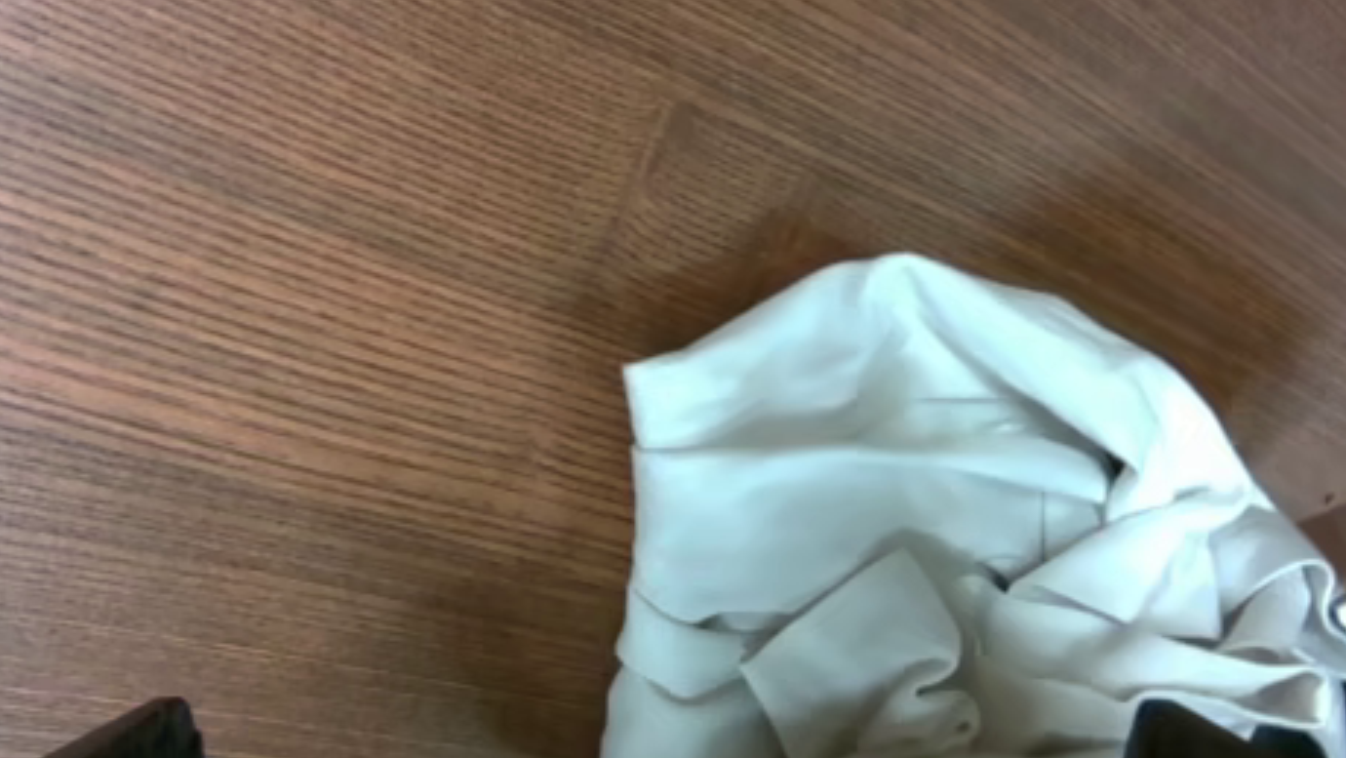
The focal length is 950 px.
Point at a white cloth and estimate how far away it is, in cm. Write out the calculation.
Position in the image: (972, 554)
Endpoints: (631, 596), (1331, 592)
Apparent span = sqrt((1331 - 631)^2 + (596 - 592)^2) = 700 px
Physical span ≈ 15.5 cm
Depth = focal length * physical span / apparent span = 950 * 15.5 / 700 = 21.0 cm
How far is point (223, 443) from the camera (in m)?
0.178
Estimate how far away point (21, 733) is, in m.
0.179
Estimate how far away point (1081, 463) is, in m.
0.216
